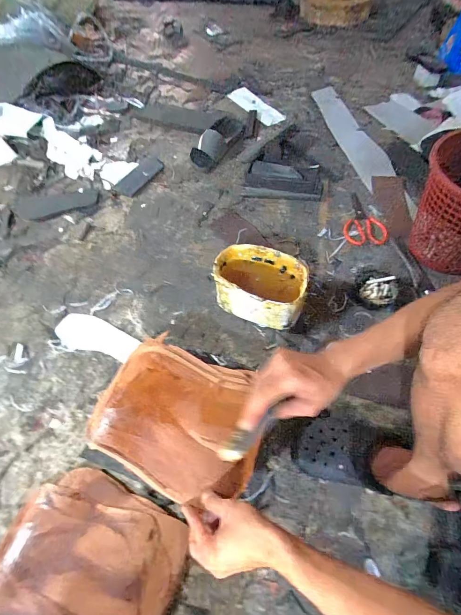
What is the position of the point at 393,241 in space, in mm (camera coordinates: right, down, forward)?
(426, -173, 787)

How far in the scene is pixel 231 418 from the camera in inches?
19.21

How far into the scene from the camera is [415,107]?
108.4 centimetres

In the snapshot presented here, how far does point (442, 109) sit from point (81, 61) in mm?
1522

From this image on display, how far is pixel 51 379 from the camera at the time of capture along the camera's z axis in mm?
670

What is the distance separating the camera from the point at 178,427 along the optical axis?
485 millimetres

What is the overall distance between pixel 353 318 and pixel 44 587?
0.735 m

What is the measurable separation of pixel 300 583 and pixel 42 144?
1.389m

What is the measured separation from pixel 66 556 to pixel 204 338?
440mm

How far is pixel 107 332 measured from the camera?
0.715 metres

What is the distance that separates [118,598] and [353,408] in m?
0.500

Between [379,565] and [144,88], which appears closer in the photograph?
[379,565]

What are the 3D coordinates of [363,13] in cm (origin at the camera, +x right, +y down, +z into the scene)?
(58.2, -127.9, 131.7)

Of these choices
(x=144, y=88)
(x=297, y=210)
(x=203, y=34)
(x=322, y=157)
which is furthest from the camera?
(x=203, y=34)

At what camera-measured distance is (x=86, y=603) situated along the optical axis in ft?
1.522

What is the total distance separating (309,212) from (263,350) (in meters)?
0.443

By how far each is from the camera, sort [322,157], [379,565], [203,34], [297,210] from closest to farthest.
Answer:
[379,565] → [297,210] → [322,157] → [203,34]

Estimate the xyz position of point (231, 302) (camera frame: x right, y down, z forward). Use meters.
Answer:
(0.002, -0.011, 0.662)

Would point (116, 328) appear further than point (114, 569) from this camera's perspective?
Yes

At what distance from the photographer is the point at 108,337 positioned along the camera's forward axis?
2.325 feet

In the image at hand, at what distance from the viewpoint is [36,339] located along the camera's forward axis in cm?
71.8

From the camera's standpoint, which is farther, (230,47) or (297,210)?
(230,47)

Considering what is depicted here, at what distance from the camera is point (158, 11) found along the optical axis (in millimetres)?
1689
